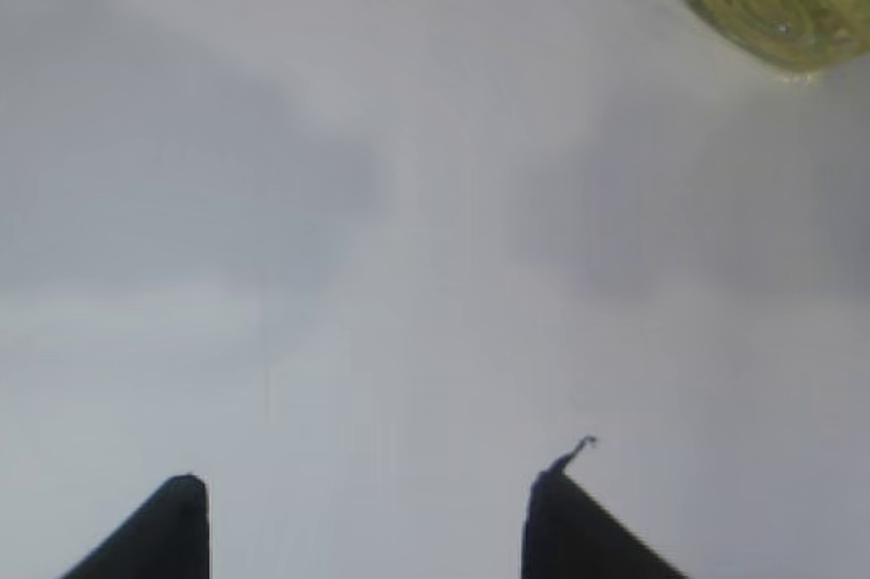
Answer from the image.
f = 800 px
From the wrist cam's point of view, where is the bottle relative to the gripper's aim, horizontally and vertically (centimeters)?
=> right by 11.9 centimeters, up by 7.2 centimeters
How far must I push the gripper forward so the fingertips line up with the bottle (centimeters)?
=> 13.5 centimeters
